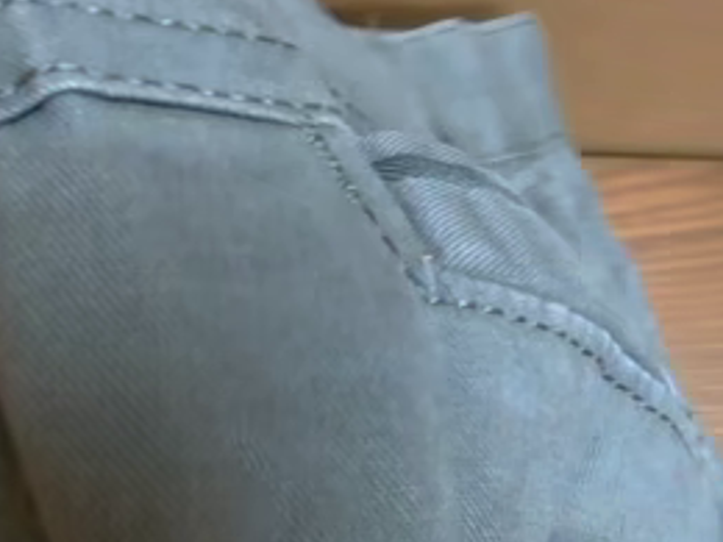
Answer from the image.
How far is the spot at x=574, y=51 from where the picture was taken? A rough figure will do.
Measured from the camera, the spot at x=574, y=51 is 31 cm away.

Find how much deeper the spot at x=627, y=101 is than the spot at x=593, y=18 in this image. A rough figure will do.
Along the depth axis, the spot at x=627, y=101 lies beyond the spot at x=593, y=18 by 5 cm.

From this vantage point, how far off is the spot at x=721, y=43? A rough figure will do.
In this image, the depth of the spot at x=721, y=43 is roughly 31 cm.

What's the camera depth reading for the spot at x=615, y=40? A rough figure will do.
The camera is separated from the spot at x=615, y=40 by 31 cm.

Estimate the distance that separates the spot at x=627, y=101 and the spot at x=504, y=29. A rough figure will do.
Between the spot at x=627, y=101 and the spot at x=504, y=29, the distance is 8 cm.

Estimate the distance between the camera and the spot at x=629, y=243. A rough figure will do.
The z-distance from the camera to the spot at x=629, y=243 is 38 cm.

Are the camera and the spot at x=504, y=29 less than 50 cm apart?
yes

